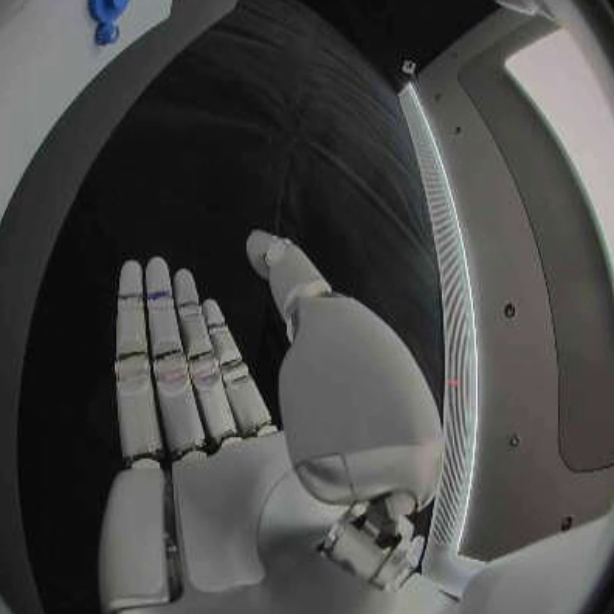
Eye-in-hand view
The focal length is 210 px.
Input: Depth to the point at [439, 179], please.
Output: About 152.4 centimeters.
Input: How far apart, point to point, are the point at [385, 146] and the point at [208, 175]?
Output: About 115.9 centimeters.
Input: Estimate depth: the point at [310, 172].
Output: About 78.5 centimeters.
Input: How far apart, point to point, are the point at [225, 303] and the point at [242, 282]?
Output: About 7.0 centimeters.
Input: I want to know how far the point at [225, 303] is from the camera.
Output: About 53.0 centimeters.
Input: What's the range from the camera to the point at [385, 146]?
Output: About 118.9 centimeters.
Input: Please tell me the depth of the point at [242, 282] as seen from the camera.
Output: About 56.7 centimeters.
Input: Distance of the point at [374, 214] from the lens?
Output: About 94.4 centimeters.
